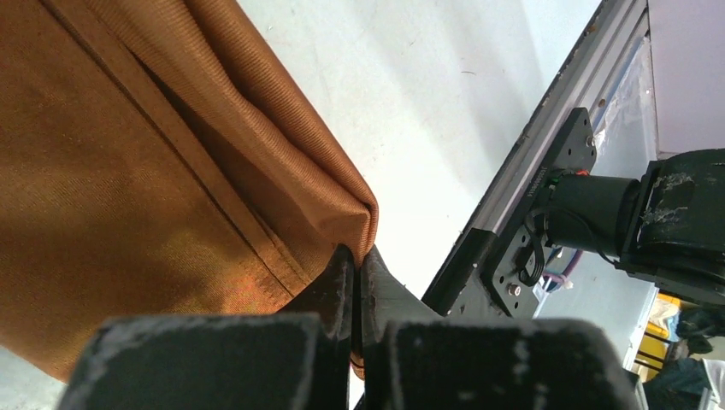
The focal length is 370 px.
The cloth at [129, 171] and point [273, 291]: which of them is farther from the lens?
Point [273, 291]
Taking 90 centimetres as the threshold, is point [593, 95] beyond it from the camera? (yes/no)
No
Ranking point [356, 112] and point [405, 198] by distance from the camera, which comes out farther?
Point [405, 198]
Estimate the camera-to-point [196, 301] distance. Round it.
Approx. 14 centimetres
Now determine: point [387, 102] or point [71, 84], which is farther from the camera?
Point [387, 102]
